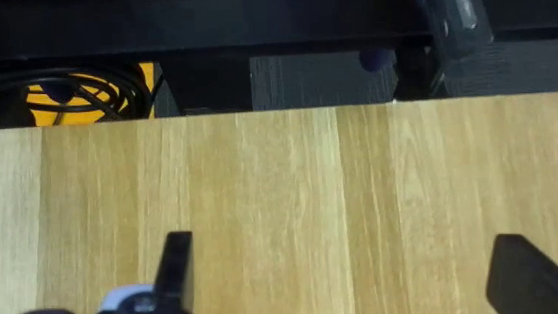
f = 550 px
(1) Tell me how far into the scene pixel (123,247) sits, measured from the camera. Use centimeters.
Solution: 28.3
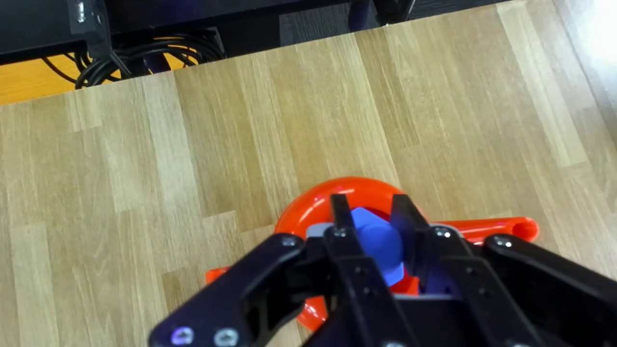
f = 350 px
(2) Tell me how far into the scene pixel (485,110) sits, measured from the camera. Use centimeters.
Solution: 31.2
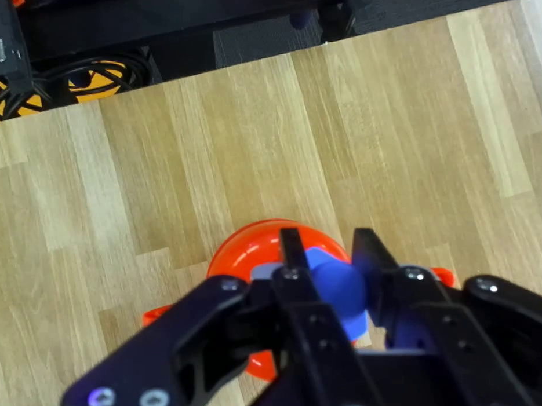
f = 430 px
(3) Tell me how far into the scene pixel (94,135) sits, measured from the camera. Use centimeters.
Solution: 34.1
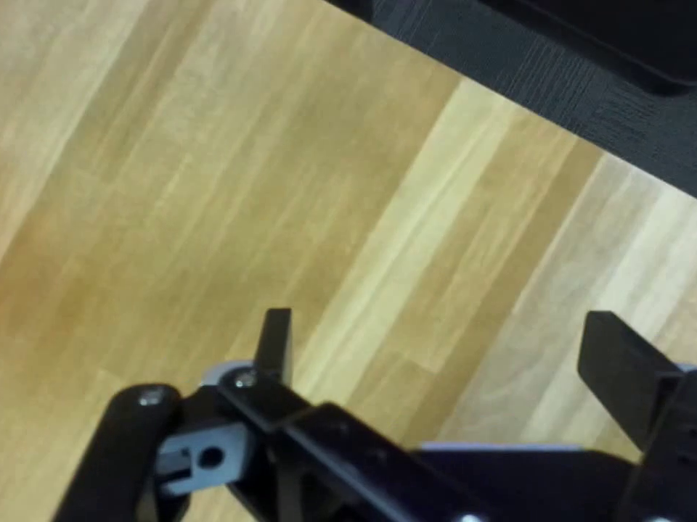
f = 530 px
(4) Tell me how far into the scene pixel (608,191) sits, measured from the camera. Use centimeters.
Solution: 22.7
